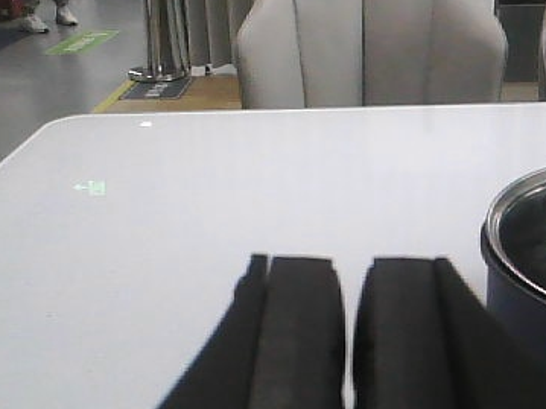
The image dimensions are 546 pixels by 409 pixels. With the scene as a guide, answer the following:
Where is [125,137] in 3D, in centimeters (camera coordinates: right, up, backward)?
(-16.3, 7.5, -84.9)

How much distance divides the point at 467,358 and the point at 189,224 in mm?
554

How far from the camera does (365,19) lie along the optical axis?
1376 millimetres

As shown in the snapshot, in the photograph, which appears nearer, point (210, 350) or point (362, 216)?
point (210, 350)

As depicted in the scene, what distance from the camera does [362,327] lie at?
0.116m

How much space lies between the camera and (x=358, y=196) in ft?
2.217

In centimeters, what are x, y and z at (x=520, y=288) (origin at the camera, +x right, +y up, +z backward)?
(11.7, -4.0, -34.8)

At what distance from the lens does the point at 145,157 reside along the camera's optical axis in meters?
0.792

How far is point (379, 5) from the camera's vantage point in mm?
1361

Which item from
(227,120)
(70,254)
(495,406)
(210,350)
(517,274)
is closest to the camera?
(495,406)

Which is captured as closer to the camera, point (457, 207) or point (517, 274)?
point (517, 274)

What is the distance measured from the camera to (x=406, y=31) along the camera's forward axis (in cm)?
134.5

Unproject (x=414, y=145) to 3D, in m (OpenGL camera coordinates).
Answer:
(0.152, 0.063, -0.789)

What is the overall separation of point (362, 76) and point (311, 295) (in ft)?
4.312

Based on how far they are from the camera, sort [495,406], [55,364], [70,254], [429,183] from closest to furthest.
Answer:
[495,406], [55,364], [70,254], [429,183]

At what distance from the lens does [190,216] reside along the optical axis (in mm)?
654

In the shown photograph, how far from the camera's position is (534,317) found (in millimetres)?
353

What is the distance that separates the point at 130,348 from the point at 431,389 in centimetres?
40.6

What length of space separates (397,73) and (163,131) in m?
0.637

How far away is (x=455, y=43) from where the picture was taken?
1290mm

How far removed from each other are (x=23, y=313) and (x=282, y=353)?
46.0cm

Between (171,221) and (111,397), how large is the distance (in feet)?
0.742

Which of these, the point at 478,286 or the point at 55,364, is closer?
the point at 55,364
